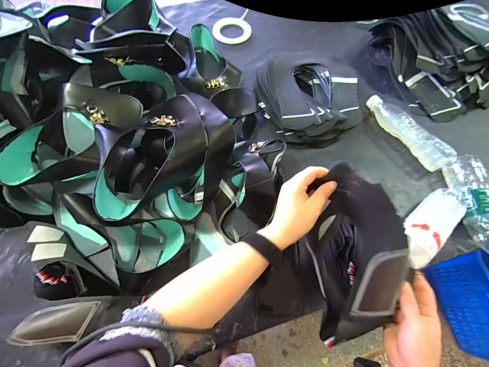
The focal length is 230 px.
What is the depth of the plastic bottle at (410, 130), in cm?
54.9
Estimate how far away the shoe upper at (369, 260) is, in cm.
32.6
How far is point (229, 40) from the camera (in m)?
0.757
